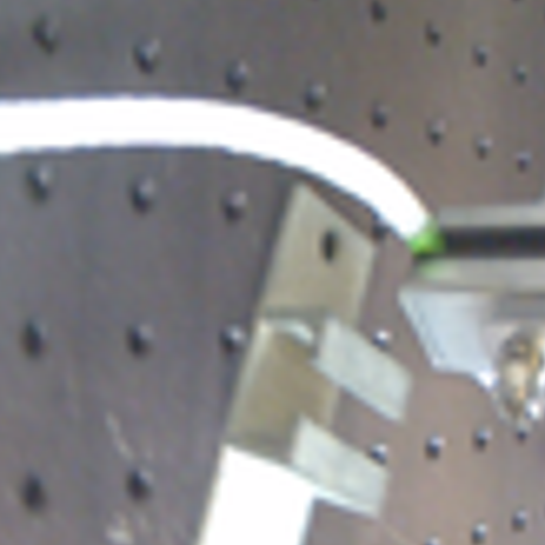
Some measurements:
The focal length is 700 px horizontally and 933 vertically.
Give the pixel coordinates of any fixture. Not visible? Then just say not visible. (302, 441)
